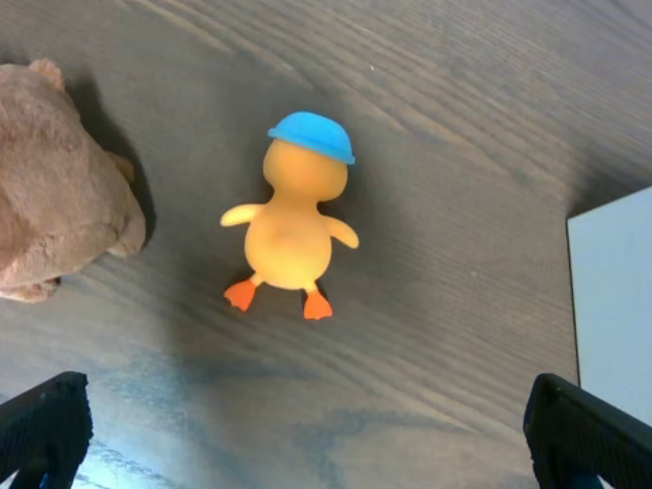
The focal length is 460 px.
[request] If a sideways scanning beam hits the blue cap @ (306, 128) after the brown plush, is it travelling toward the left or right?
(A) right
(B) left
[reply] A
[request] Sorting detections by x ascending, would the brown plush come before or after an object sitting exactly at the image centre?
(A) before
(B) after
[reply] A
[request] Turn the image a quarter turn counterclockwise. Which of the brown plush or the blue cap @ (306, 128) would then be further right?
(A) the blue cap
(B) the brown plush
[reply] B
